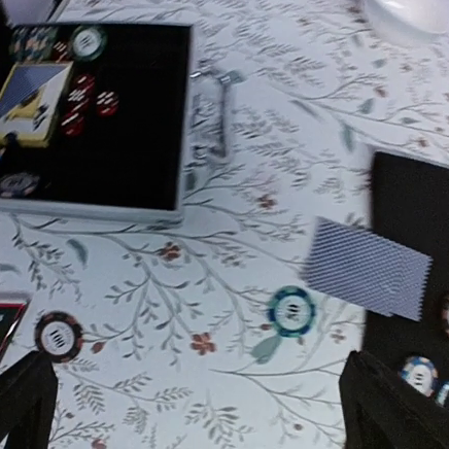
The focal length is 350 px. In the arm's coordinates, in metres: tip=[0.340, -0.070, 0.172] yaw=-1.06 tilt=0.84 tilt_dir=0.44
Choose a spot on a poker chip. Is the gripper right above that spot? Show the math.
Poker chip: pixel (59, 333)
Going straight down, the gripper lands at: (181, 351)
Error right in the picture ≈ -0.094 m
Error up in the picture ≈ 0.009 m
Picture right, in the arm's axes = (cos(yaw), sin(yaw)) = (cos(-1.06), sin(-1.06)) = (0.489, -0.872)
Picture up, in the arm's axes = (-sin(yaw), cos(yaw)) = (0.872, 0.489)
Move = error right × picture right + error up × picture up = -0.094 × (0.489, -0.872) + 0.009 × (0.872, 0.489) = (-0.038, 0.086) m
New position = tip + move = (0.340, -0.070) + (-0.038, 0.086) = (0.302, 0.016) m
Length of the move = √((-0.038)² + 0.086²) = 0.094 m
Lined up (within 0.02 m)? 0.094 ≥ 0.02, so no
